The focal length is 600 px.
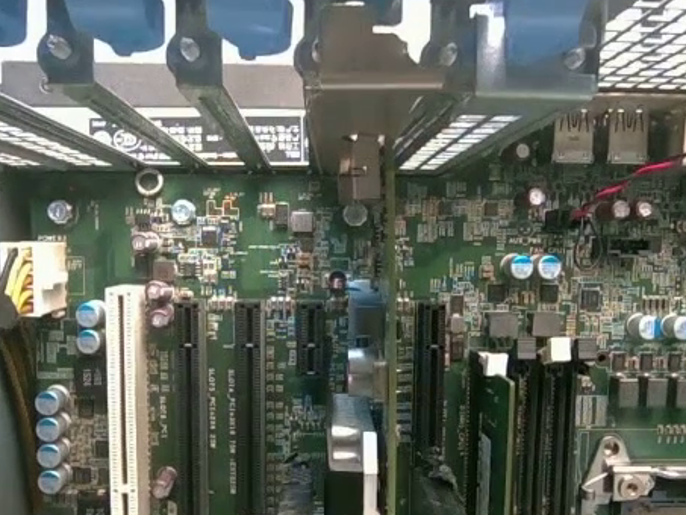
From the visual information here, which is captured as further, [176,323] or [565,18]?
[176,323]

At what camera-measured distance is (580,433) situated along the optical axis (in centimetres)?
21.0

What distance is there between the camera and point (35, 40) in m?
0.098

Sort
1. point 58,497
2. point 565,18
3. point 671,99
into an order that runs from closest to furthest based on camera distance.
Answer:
point 565,18 < point 671,99 < point 58,497

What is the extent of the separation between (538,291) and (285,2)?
5.96 inches

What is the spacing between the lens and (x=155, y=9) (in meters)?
0.088

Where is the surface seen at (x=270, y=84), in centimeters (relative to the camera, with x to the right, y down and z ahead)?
(-2.5, -5.9, 20.8)

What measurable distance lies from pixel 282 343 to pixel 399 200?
6.3 cm

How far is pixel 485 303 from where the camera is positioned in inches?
8.21

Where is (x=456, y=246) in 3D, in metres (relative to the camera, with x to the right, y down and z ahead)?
(0.039, -0.004, 0.208)

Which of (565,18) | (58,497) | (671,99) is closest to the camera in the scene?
(565,18)

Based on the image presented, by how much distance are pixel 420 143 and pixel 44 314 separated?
5.54 inches

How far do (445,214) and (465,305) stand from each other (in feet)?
0.106

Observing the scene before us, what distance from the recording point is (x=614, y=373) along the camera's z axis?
0.211m

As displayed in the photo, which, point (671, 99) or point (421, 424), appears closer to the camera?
point (671, 99)

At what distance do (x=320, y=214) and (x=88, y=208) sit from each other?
79 millimetres

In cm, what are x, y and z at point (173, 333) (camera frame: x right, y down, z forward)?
(-5.8, 2.6, 20.2)

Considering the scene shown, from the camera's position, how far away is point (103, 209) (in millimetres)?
203

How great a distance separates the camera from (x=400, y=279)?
0.680 ft

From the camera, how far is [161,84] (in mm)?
205

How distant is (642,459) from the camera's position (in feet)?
0.693

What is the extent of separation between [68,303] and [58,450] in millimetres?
50

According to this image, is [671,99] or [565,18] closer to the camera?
[565,18]
